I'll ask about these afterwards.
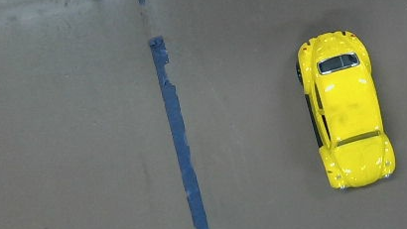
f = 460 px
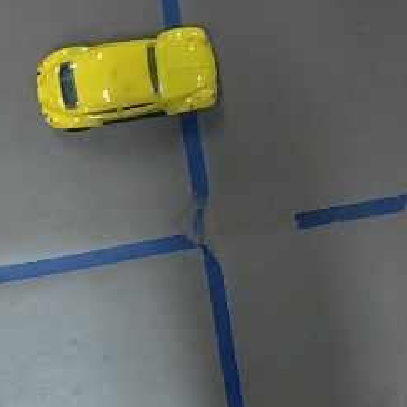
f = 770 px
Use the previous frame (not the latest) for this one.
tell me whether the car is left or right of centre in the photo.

right

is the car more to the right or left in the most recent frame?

left

